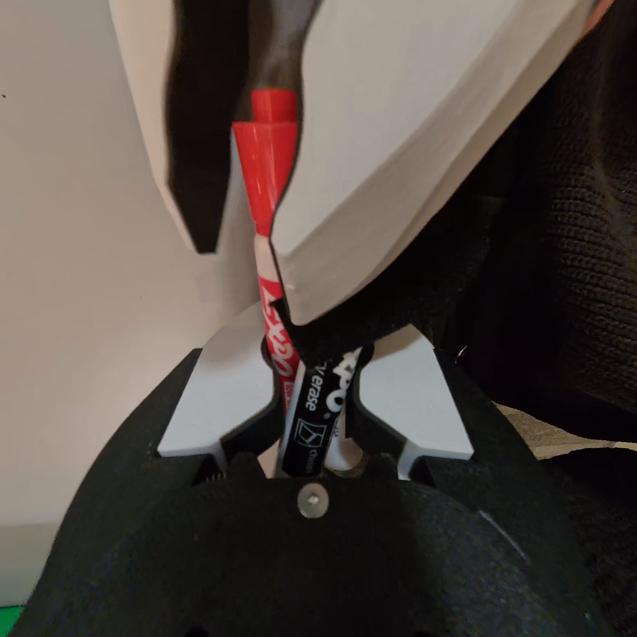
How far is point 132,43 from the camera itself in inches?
1.95

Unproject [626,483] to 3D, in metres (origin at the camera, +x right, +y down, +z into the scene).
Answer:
(0.224, 0.120, 0.194)

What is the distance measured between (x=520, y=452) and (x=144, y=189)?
16.7 centimetres

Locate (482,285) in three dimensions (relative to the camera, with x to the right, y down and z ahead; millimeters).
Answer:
(129, -26, 210)

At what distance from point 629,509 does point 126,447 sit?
29.6 cm

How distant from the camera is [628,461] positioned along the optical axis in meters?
0.208

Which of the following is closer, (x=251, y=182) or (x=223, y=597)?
(x=223, y=597)

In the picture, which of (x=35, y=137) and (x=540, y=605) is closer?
(x=540, y=605)

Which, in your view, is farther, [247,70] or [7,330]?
[7,330]

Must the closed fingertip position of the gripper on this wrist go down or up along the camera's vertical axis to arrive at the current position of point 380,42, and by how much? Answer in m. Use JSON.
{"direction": "up", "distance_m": 0.021}

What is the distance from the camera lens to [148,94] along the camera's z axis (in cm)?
5.1

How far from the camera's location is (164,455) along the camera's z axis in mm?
62

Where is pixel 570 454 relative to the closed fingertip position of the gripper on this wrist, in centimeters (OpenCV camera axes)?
(23.0, 13.3, 9.8)

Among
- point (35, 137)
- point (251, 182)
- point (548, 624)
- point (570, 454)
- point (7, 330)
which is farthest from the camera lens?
point (570, 454)

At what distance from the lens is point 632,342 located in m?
0.133

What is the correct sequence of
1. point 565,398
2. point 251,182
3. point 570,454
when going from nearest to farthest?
point 251,182, point 565,398, point 570,454

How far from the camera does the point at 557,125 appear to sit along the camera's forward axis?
15.3 centimetres

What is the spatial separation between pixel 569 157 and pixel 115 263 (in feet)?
0.819

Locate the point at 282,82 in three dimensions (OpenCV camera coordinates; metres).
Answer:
(-0.009, -0.061, 0.069)

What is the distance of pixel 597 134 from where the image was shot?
0.146 meters

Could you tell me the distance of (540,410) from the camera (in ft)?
0.773

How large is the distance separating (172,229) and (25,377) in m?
0.114

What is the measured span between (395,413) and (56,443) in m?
0.204

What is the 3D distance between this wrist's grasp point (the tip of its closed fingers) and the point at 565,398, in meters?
0.207

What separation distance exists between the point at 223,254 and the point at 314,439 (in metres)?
0.103

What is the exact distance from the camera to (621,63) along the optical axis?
0.478 ft

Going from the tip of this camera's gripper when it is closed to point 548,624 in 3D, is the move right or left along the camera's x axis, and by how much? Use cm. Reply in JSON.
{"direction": "right", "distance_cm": 3.4}
